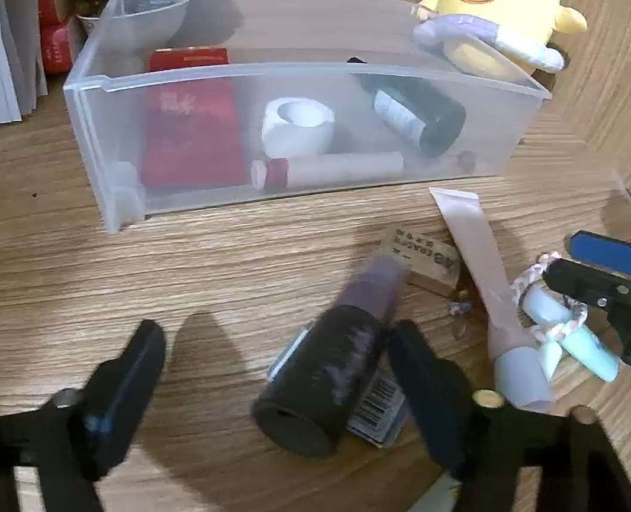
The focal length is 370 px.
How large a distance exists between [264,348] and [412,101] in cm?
12.6

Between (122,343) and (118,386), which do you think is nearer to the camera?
(118,386)

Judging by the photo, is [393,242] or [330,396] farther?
[393,242]

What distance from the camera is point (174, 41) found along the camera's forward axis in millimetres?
220

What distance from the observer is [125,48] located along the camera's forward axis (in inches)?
7.89

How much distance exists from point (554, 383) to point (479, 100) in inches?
5.86

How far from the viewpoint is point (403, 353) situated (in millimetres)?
98

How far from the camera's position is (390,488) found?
0.357 feet

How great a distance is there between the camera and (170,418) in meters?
0.11

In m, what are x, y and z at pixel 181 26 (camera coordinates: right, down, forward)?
(-0.095, -0.167, 0.213)

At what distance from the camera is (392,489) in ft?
0.36

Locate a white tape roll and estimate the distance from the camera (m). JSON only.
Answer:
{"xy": [298, 123], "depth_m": 0.145}

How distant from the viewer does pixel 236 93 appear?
0.12m

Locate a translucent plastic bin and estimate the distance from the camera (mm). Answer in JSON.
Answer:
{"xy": [294, 84], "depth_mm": 127}

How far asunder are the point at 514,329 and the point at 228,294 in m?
0.12

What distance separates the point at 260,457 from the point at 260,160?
0.397ft

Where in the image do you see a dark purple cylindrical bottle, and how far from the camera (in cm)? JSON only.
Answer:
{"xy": [330, 352], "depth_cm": 9.9}

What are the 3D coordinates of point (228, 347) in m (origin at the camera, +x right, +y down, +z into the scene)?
(-0.032, 0.035, 0.132)

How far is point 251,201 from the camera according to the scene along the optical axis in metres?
0.18

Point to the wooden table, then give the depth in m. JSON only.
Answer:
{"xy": [39, 275], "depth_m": 0.130}

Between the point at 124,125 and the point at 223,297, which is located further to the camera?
the point at 223,297

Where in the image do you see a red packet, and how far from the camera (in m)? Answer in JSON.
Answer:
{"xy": [189, 132], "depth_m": 0.129}
